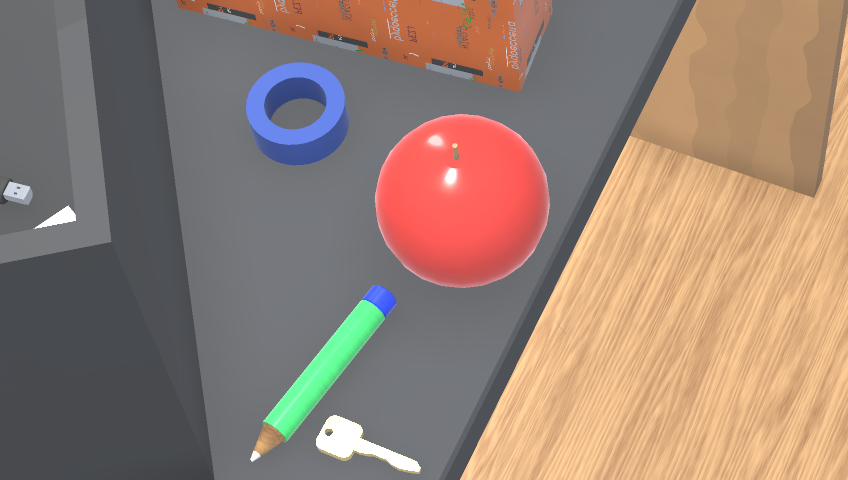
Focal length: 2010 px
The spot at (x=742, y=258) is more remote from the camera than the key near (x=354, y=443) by 83.1 cm.
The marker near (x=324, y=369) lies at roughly 94.6 cm from the camera.
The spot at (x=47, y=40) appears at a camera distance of 107.3 cm.
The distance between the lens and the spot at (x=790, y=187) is 179.5 cm.
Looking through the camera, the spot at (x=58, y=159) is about 103.3 cm away.
